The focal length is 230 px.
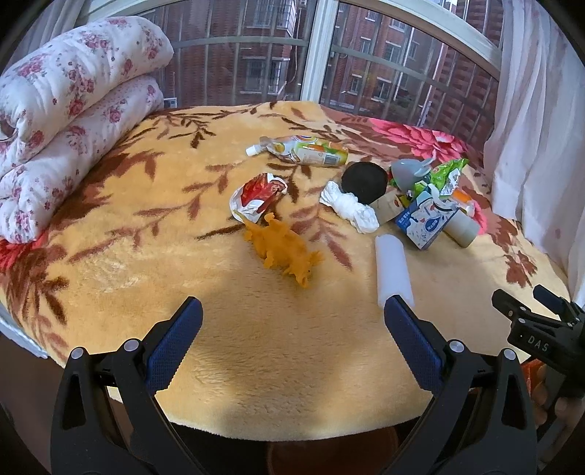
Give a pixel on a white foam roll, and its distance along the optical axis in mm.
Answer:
(393, 268), 200 mm

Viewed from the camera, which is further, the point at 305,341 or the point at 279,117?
the point at 279,117

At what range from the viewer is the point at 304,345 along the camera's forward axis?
161 millimetres

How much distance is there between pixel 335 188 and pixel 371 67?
618mm

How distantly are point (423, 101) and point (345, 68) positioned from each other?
0.32 meters

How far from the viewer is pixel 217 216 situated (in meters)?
0.26

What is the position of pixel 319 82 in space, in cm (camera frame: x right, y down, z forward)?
(7.1, -44.1, 52.7)

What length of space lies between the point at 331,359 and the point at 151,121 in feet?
1.93

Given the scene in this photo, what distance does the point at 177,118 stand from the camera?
1.460 feet

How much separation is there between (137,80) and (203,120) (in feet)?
0.74

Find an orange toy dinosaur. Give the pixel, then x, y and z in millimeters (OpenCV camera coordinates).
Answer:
(283, 250), at (-9, 10, 194)

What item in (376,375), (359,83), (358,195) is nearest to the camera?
(376,375)

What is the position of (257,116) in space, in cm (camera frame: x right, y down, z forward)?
(-9.0, -30.1, 49.7)

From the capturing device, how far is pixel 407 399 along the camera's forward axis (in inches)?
5.38

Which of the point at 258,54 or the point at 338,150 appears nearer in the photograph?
the point at 338,150

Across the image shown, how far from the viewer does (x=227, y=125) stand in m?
0.45

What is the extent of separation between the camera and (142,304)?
0.15m

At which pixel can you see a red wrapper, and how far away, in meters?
(257, 197), 0.255 meters

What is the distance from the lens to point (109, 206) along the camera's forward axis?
0.24 m

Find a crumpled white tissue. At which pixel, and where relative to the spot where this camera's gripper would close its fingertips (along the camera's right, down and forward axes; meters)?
(349,206), offset (0.072, -0.076, 0.155)

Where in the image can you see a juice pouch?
(303, 150)

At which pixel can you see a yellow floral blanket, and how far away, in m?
(256, 346), 0.155 m

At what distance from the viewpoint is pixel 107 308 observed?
0.14 meters
